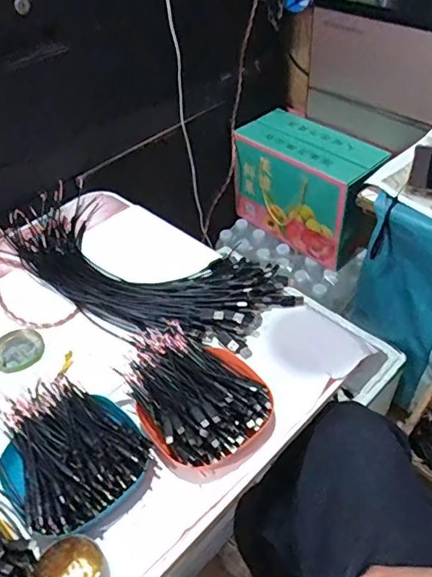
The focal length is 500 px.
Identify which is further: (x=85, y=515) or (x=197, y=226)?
(x=197, y=226)

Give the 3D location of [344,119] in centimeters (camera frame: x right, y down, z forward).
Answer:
(28.3, -37.4, 109.9)

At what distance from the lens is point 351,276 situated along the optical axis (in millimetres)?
1149

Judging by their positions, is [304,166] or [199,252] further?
[304,166]

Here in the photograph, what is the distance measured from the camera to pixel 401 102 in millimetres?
998

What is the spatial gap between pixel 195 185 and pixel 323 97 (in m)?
0.34

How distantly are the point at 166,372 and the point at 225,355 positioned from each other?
8.4 centimetres

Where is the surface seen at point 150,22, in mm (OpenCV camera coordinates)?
(-108, -442, 843)

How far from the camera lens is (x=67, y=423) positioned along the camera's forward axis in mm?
528

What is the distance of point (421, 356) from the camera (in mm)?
943

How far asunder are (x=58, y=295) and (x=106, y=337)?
118 millimetres

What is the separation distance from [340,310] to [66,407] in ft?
2.38

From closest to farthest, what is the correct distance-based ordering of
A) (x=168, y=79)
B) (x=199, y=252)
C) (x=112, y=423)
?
(x=112, y=423) < (x=199, y=252) < (x=168, y=79)

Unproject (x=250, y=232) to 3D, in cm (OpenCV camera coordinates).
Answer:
(8.6, -14.0, 125.4)

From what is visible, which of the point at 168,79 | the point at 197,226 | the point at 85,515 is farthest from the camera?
the point at 197,226

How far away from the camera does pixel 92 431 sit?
1.686 ft

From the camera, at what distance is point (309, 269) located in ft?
3.82

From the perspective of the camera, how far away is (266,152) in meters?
1.08

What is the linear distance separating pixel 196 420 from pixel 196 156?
72.6 centimetres

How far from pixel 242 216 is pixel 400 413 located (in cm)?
60.5

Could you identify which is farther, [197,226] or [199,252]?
[197,226]

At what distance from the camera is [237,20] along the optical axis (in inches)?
38.50

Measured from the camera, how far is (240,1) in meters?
0.94
